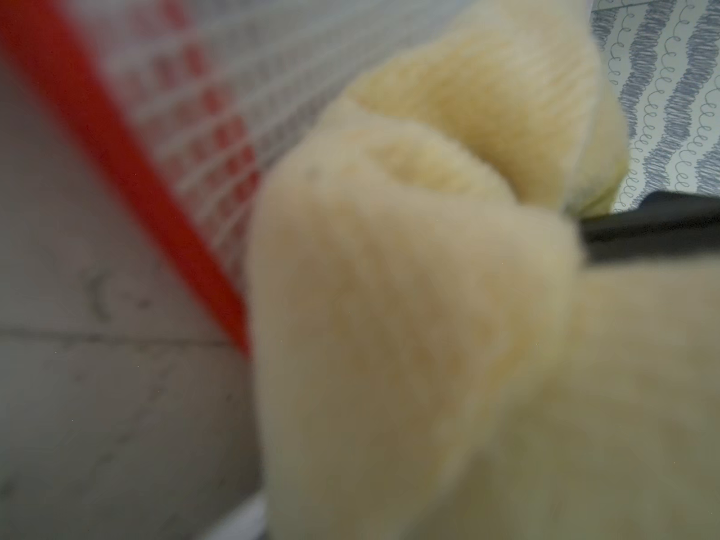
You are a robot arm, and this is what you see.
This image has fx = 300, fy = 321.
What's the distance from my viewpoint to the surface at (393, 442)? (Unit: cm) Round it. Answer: Roughly 6 centimetres from the viewpoint.
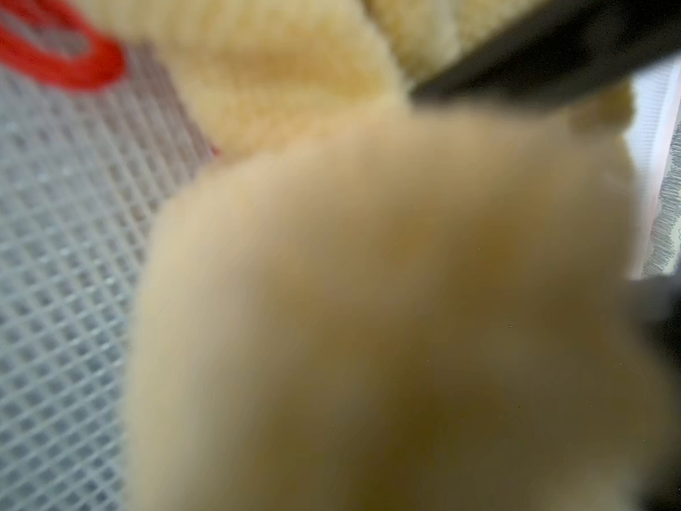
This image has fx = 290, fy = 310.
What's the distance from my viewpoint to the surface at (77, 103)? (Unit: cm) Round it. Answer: Roughly 5 centimetres from the viewpoint.
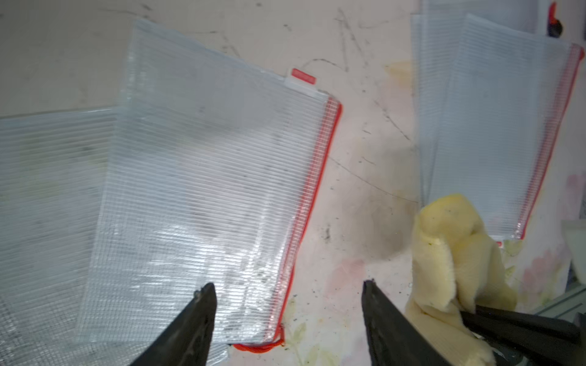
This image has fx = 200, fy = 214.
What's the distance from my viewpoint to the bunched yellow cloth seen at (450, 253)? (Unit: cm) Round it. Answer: Roughly 15 centimetres from the viewpoint.
